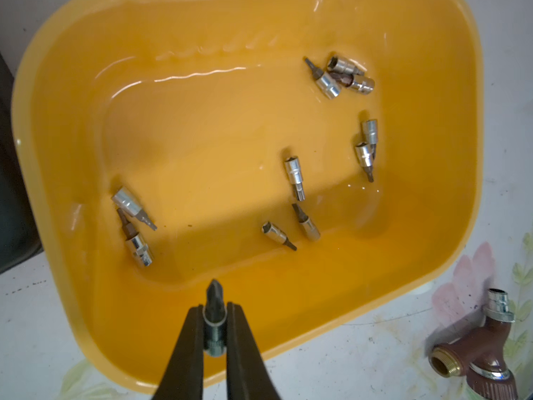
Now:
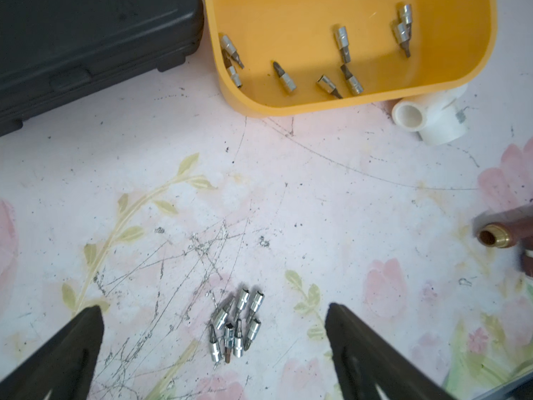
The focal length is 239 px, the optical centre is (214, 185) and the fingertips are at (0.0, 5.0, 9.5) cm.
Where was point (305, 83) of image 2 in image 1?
[247, 230]
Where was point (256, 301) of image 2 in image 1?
out of view
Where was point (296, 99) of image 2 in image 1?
[235, 256]
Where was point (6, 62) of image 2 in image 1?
out of view
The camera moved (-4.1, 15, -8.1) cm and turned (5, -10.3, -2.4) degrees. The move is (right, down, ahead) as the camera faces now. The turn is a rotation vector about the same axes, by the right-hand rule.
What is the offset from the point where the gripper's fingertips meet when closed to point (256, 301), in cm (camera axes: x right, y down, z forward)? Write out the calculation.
Match in image 1: out of view, so can't triangulate
Estimated depth ≈ 24.8 cm
Right of the camera ≈ 4.3 cm
Down from the camera ≈ 11.4 cm
From the fingertips = (right, down, depth) - fingertips = (4.3, 11.4, 24.8) - (0.0, 5.0, 9.5) = (4.3, 6.4, 15.3) cm
If I closed now, would that point be between the fingertips? no
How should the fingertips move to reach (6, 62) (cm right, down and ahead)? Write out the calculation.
Match in image 1: out of view, so can't triangulate
Estimated depth ≈ 16.5 cm
Right of the camera ≈ -14.4 cm
Down from the camera ≈ -8.0 cm
From the fingertips = (right, down, depth) - fingertips = (-14.4, -8.0, 16.5) - (0.0, 5.0, 9.5) = (-14.4, -13.0, 7.0) cm
If I closed now, would that point be between the fingertips? no
